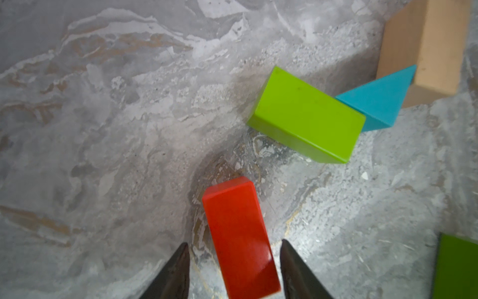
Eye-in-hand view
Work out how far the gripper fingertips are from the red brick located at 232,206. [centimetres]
2.7 cm
